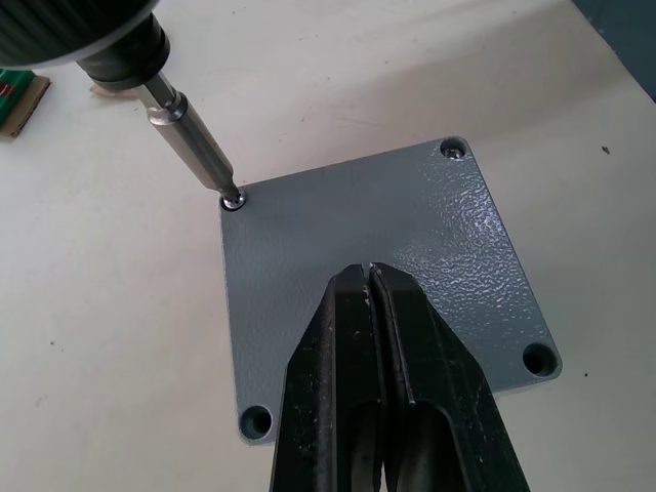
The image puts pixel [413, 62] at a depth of 20.8 cm.
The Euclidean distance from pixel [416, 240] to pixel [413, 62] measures 13.4 cm.
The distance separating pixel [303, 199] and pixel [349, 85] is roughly 10.9 cm.
